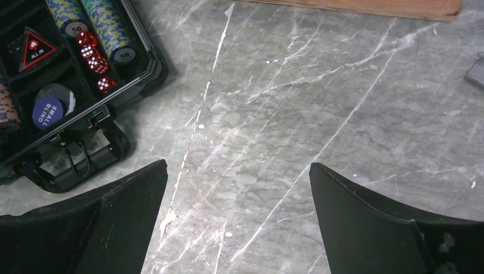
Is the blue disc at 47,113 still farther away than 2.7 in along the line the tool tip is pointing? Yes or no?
Yes
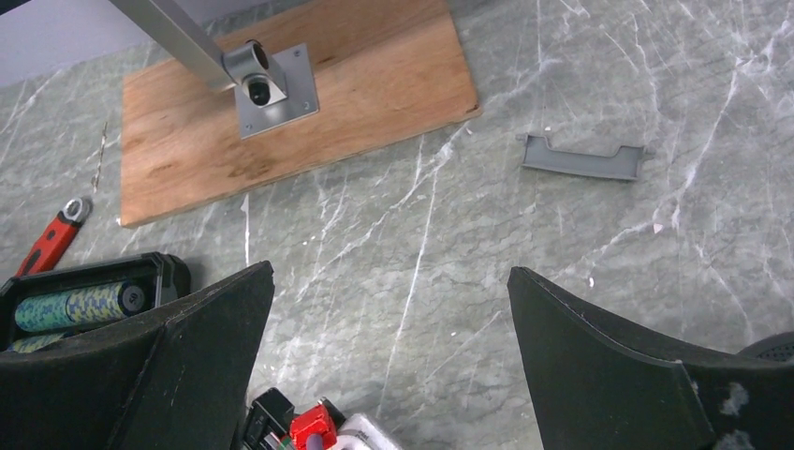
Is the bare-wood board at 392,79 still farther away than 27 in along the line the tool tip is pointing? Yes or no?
No
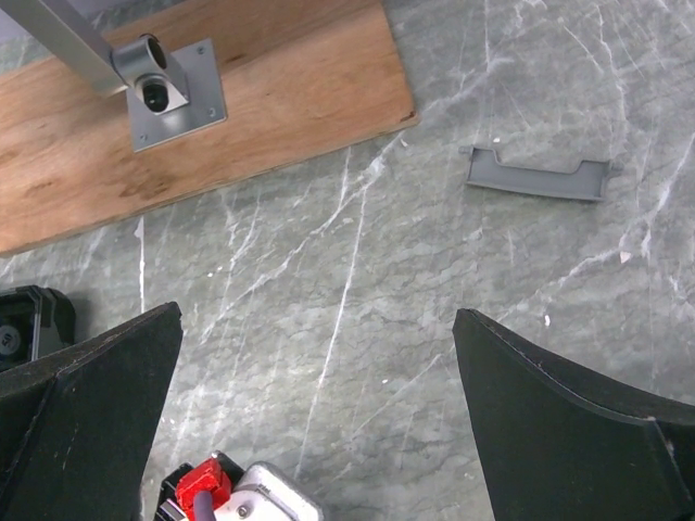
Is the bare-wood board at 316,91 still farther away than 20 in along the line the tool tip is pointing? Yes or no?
No
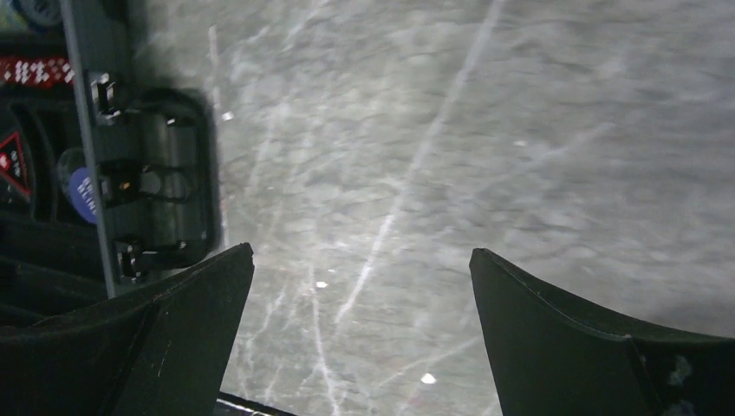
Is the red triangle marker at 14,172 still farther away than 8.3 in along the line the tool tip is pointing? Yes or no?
No
